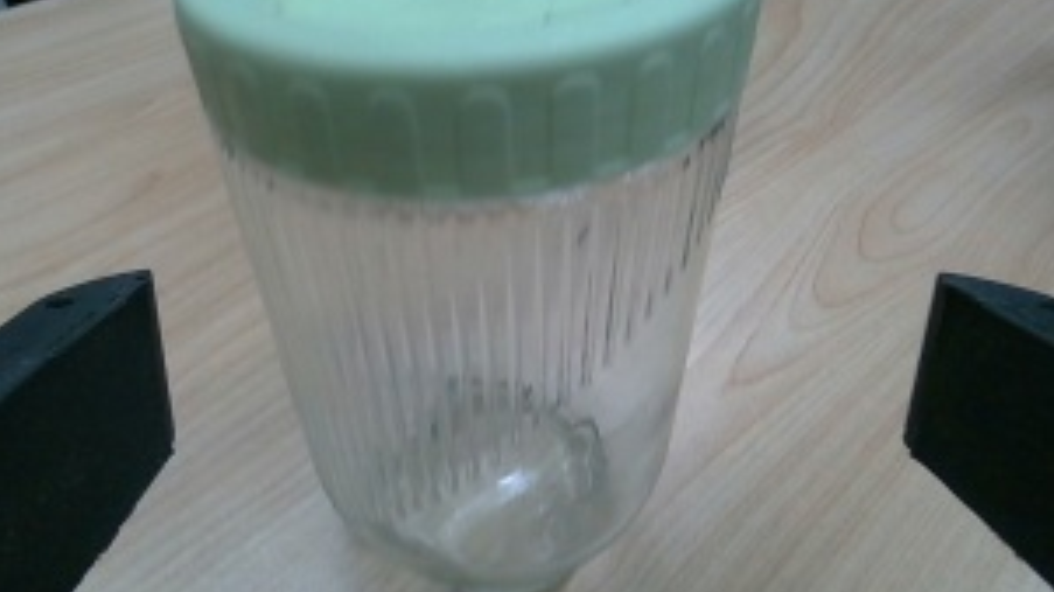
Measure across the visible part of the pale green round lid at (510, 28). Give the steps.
Physical size ≈ 6.8 cm
Edge pixels: (180, 28), (754, 28)
Apparent size = 754 − 180 = 574 px
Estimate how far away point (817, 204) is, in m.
0.275
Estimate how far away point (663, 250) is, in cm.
10.0
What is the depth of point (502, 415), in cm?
11.0
